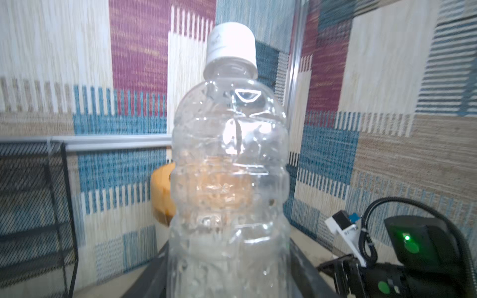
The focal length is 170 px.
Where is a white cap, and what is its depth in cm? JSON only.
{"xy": [229, 48], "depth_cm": 8.8}
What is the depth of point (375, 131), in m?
0.547
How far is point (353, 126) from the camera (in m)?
0.596
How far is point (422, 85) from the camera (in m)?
0.456
